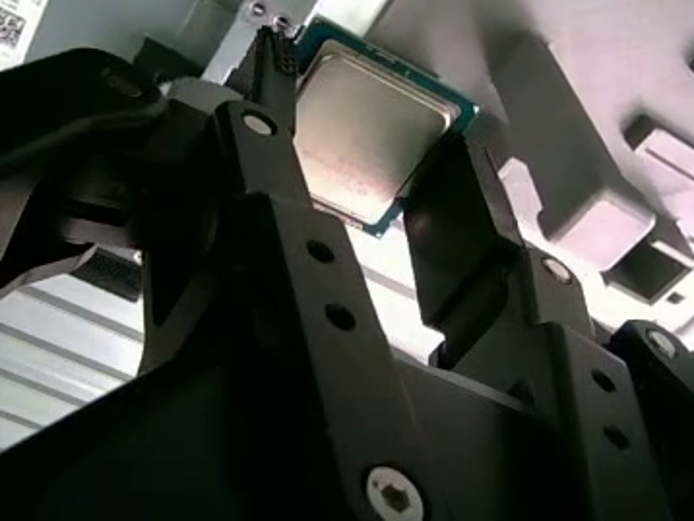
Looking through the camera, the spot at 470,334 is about 13.1 cm away.
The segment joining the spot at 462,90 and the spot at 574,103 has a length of 8.2 cm.
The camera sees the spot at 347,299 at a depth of 8.7 cm.
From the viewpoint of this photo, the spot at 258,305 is 8.6 cm away.
